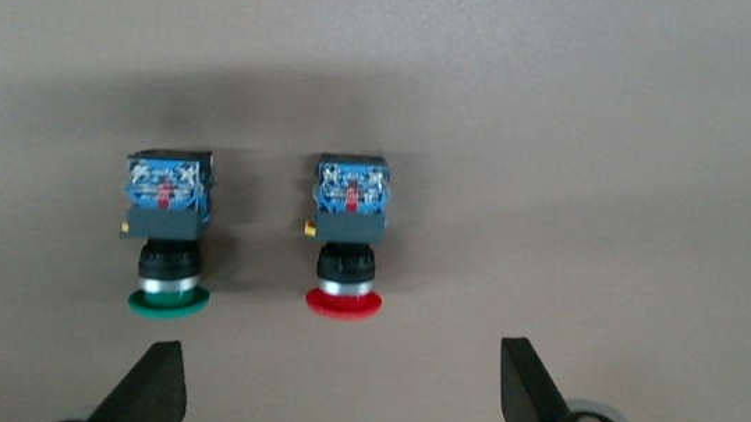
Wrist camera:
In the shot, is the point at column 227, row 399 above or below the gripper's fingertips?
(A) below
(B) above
(A) below
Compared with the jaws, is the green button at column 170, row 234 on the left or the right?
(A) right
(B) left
(B) left
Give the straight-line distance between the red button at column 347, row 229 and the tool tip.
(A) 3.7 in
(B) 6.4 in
(A) 3.7 in
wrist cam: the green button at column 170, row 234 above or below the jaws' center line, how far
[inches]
up 0.4 in
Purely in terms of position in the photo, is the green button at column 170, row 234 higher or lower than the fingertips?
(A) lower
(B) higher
(B) higher
